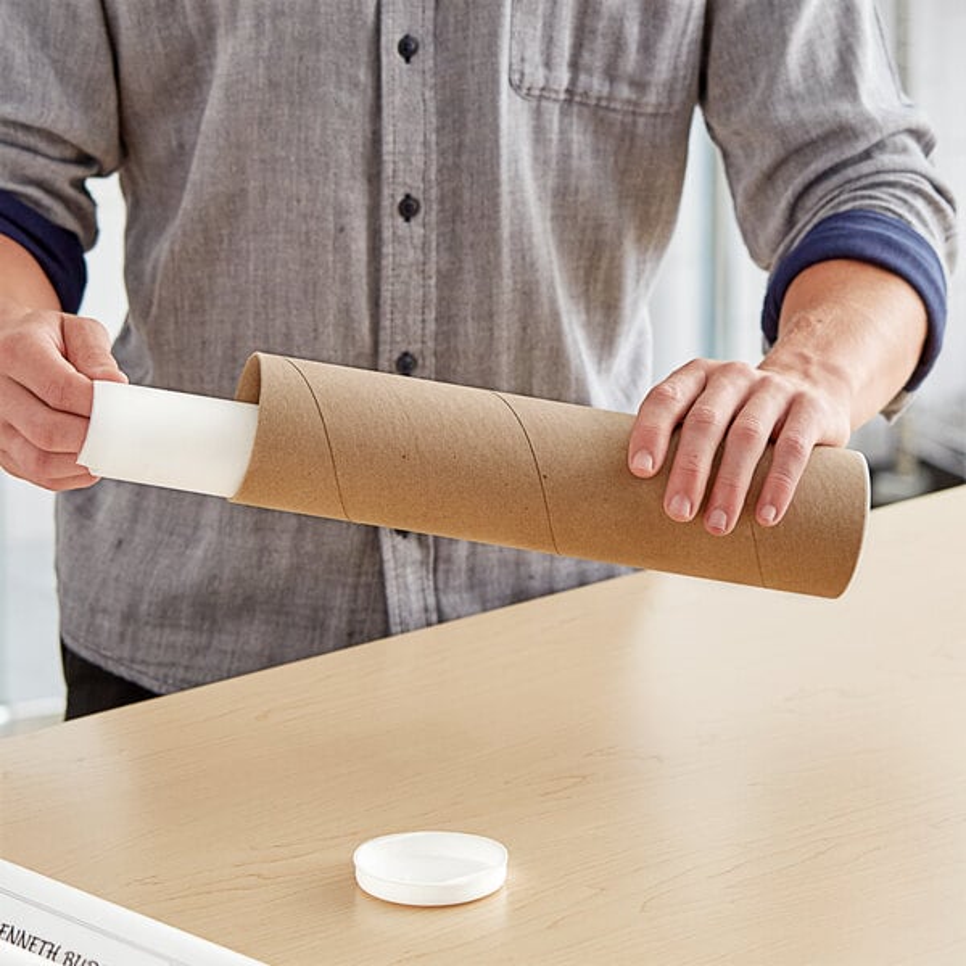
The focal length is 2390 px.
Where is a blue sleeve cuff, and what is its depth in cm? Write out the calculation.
Position in the image: (875, 251)
Endpoints: (792, 248), (945, 290)
Span in the image = √((945 − 792)² + (290 − 248)²) = 159 px
Physical span ≈ 8.9 cm
Distance from the camera = focal length × physical span ÷ span in the image = 2390 × 8.9 ÷ 159 = 133.8 cm
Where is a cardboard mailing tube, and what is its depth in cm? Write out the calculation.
Position in the image: (522, 475)
Endpoints: (237, 393), (860, 548)
Span in the image = √((860 − 237)² + (548 − 393)²) = 642 px
Physical span ≈ 29.9 cm
Distance from the camera = focal length × physical span ÷ span in the image = 2390 × 29.9 ÷ 642 = 111.3 cm
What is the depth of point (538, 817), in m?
1.08
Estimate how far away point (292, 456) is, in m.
1.09
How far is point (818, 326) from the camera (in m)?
1.27
